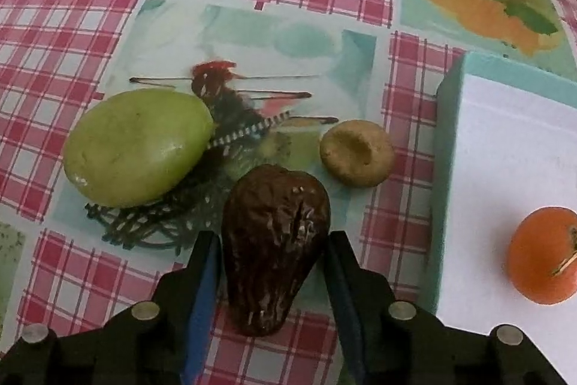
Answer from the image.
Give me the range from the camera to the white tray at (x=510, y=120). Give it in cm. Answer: It's roughly 13.7 centimetres from the lens.
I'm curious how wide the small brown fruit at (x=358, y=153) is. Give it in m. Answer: I'd estimate 0.024 metres.
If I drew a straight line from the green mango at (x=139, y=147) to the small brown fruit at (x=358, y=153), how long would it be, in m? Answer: Somewhere around 0.070 metres.
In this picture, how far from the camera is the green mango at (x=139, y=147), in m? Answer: Roughly 0.109 metres.
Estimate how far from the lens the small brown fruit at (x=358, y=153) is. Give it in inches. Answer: 4.7 inches or so.
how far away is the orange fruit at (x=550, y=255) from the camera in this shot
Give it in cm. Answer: The depth is 9.1 centimetres.
